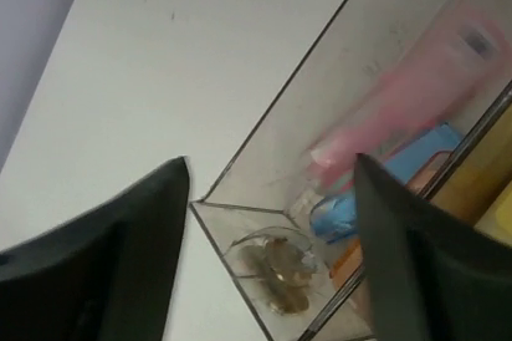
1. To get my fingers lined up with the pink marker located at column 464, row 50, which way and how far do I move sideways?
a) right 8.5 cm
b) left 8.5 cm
a
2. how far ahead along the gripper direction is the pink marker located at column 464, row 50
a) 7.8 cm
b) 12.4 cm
a
